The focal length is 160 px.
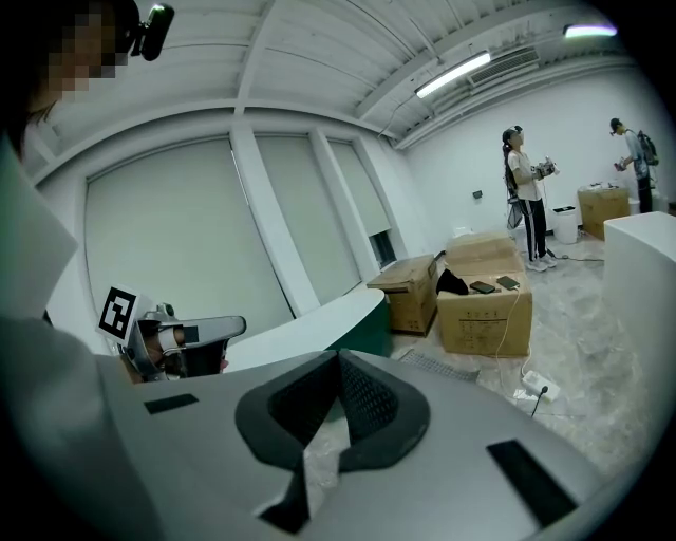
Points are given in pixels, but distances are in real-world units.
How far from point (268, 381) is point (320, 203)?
1929 millimetres

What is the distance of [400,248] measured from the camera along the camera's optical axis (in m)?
2.402

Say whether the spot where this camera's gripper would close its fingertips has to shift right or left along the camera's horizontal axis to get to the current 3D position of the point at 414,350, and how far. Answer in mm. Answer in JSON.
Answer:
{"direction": "right", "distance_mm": 590}

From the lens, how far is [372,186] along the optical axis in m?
2.351

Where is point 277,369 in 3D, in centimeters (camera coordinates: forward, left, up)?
(7.2, 3.3, -5.1)

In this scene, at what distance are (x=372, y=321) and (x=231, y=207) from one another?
1511mm

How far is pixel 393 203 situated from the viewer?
2.330 m

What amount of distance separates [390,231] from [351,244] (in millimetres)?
848

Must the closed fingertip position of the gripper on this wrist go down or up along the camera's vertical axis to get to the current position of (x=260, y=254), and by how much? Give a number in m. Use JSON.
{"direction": "up", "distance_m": 0.211}

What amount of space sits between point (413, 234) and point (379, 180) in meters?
1.058

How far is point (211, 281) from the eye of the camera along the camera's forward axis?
1099 mm

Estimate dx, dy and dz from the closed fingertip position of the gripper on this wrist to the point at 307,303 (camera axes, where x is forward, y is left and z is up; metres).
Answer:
(1.270, 0.282, -0.233)

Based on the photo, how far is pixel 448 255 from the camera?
3.722ft

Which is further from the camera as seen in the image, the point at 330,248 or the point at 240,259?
the point at 330,248

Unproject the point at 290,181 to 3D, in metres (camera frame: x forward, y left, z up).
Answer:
(1.574, 0.544, 0.988)

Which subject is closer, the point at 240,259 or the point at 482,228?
the point at 240,259

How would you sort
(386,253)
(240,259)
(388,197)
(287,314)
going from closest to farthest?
(240,259), (287,314), (388,197), (386,253)

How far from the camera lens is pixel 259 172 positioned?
122.5cm

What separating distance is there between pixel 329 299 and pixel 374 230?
117.9 centimetres

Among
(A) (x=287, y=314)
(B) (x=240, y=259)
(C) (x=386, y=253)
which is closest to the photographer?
(B) (x=240, y=259)

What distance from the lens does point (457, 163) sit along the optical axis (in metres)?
2.287

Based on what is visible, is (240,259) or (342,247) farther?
(342,247)

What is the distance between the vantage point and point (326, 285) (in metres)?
1.716

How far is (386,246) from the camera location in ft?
8.430

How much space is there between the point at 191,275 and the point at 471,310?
1.959m

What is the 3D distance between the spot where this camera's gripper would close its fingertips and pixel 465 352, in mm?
1228

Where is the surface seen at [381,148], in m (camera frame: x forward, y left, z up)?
(2.465, -0.755, 2.259)
